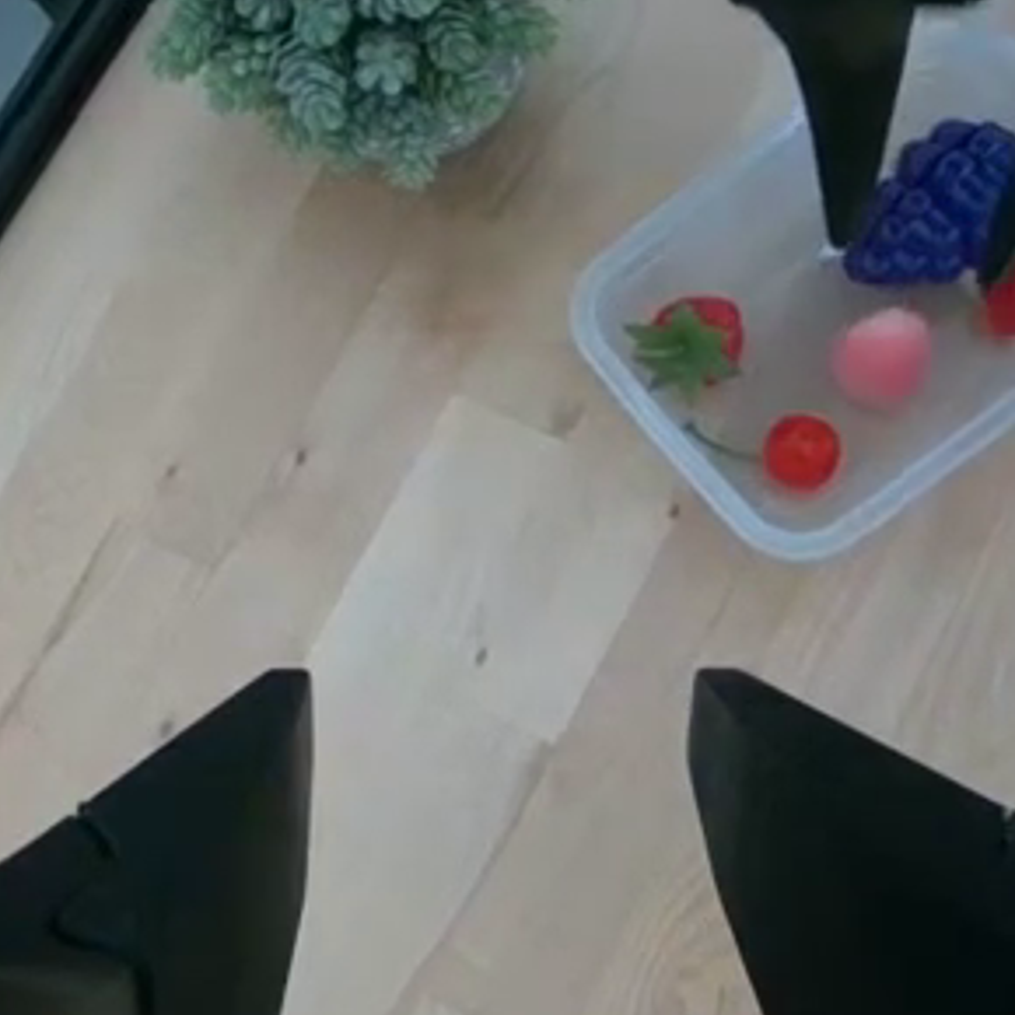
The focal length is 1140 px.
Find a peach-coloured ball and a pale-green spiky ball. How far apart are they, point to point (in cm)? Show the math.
Peach-coloured ball: pixel (883, 344), depth ≈ 36.9 cm
Pale-green spiky ball: pixel (355, 19), depth ≈ 34.8 cm
Gap in the image plane ≈ 19.7 cm
Depth gap = 36.9 - 34.8 = 2.1 cm
Straight-line distance = sqrt(gap in the image plane^2 + depth gap^2) = sqrt(19.7^2 + 2.1^2) = 19.8 cm
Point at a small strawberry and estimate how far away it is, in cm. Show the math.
Position in the image: (691, 341)
Opposite edges: (672, 307), (714, 384)
Size in the image = sqrt((714 - 672)^2 + (384 - 307)^2) = 88 px
True size ≈ 3.0 cm
Distance = focal length * true size / size in the image = 1140 * 3.0 / 88 = 38.9 cm
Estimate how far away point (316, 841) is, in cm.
39.5
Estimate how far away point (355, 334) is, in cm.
43.6
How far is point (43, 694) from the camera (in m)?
0.426
